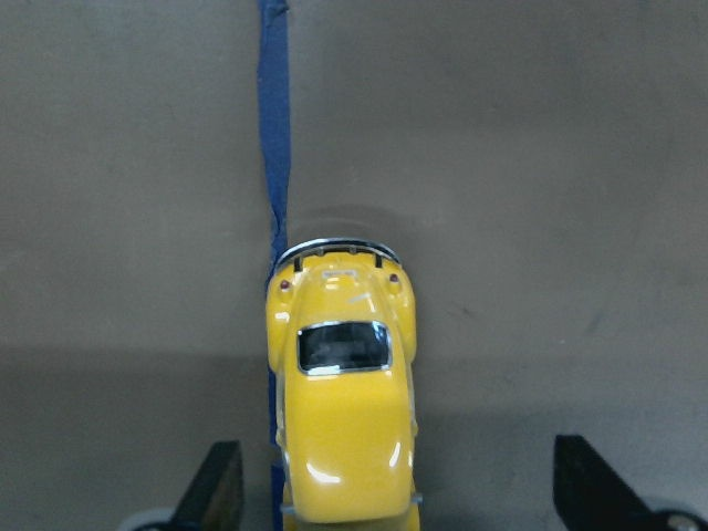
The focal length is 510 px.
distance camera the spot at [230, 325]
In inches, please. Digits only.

7.1

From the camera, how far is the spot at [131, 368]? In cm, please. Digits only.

18.1

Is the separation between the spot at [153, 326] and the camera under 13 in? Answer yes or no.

yes

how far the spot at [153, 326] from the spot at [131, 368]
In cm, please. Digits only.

1.8

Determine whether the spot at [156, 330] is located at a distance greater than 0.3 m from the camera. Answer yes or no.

no

